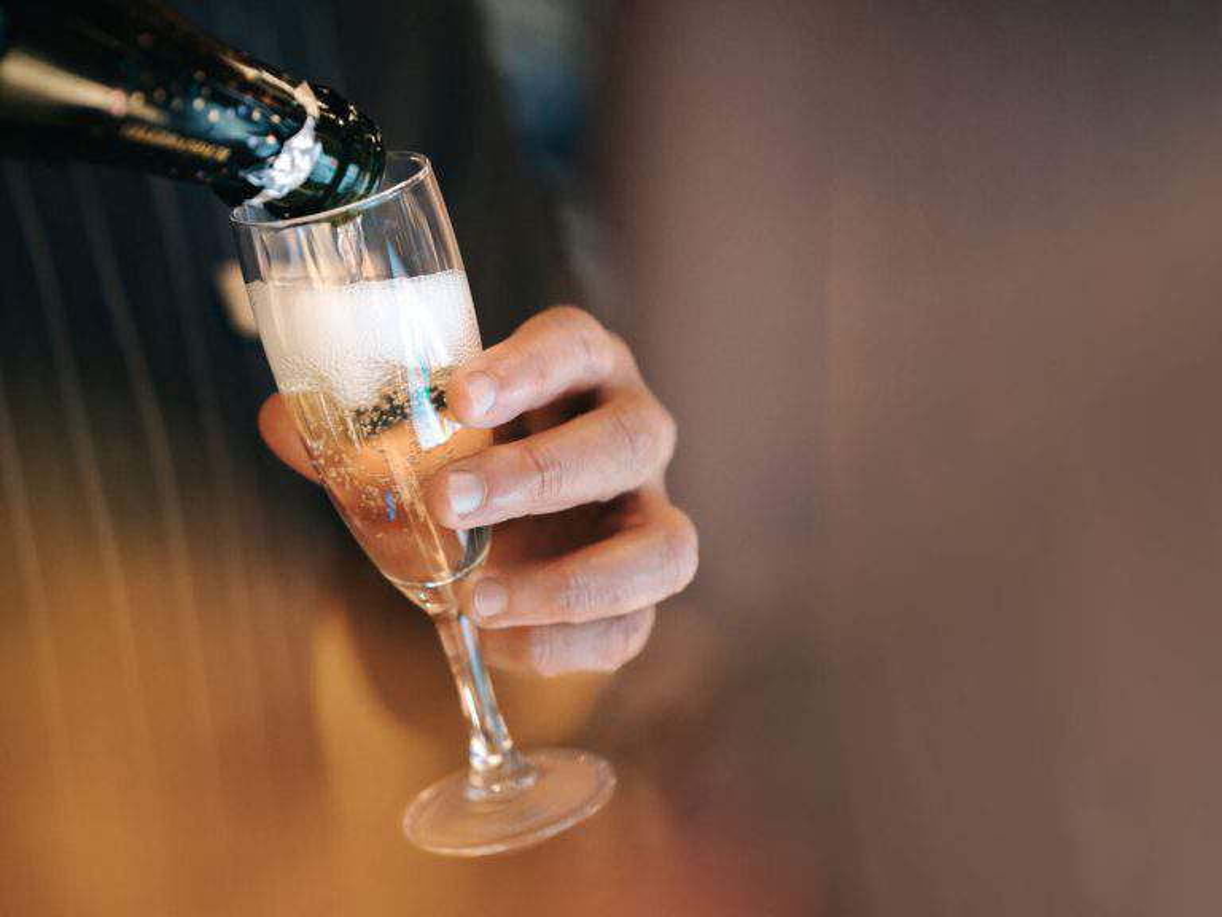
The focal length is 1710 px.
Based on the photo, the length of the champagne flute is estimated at 7.1 inches.
